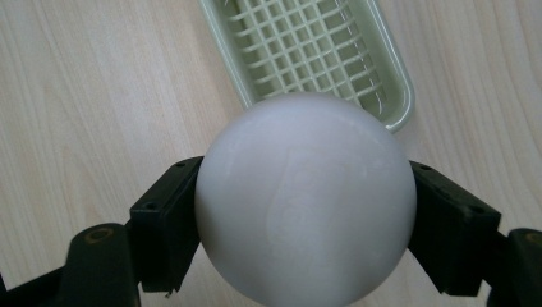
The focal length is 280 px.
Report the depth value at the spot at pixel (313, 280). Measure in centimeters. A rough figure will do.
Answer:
7 cm.
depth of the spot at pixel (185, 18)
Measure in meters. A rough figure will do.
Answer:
0.18 m.
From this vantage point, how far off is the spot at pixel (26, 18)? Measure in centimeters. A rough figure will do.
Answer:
18 cm.
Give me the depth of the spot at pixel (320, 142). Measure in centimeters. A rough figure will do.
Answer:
7 cm.
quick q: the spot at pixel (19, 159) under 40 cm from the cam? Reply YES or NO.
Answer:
YES.
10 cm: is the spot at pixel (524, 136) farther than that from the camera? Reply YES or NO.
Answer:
YES.
